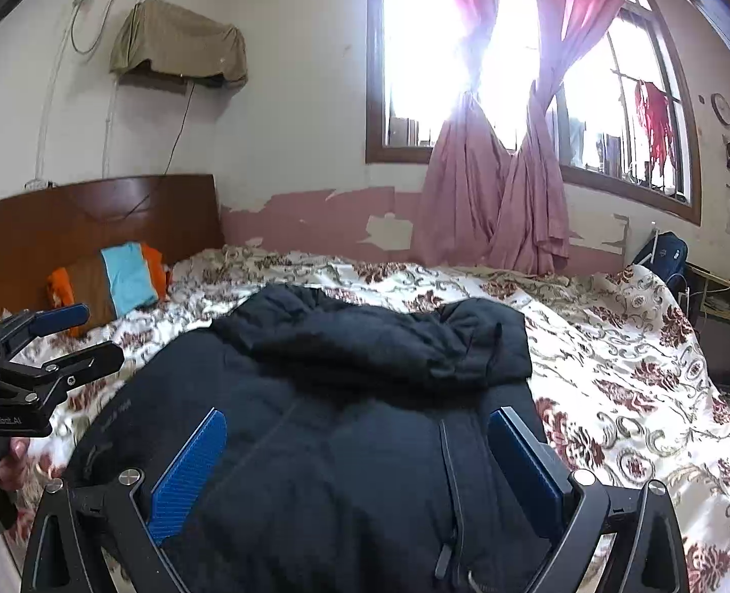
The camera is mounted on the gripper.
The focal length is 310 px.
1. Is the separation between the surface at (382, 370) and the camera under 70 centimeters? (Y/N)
Y.
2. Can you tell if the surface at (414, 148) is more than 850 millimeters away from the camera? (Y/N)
Y.
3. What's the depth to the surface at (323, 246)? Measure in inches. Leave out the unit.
60
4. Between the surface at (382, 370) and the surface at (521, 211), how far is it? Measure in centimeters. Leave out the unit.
107
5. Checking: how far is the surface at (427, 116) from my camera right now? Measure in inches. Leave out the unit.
49
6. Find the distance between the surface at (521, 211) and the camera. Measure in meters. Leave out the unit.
1.12
